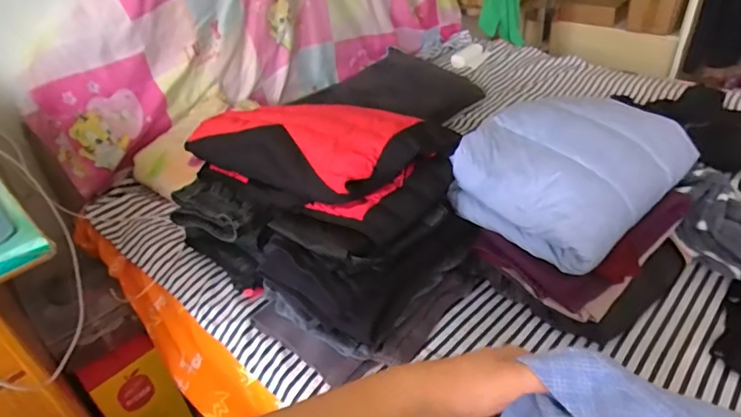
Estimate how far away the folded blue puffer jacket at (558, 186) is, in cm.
77.3
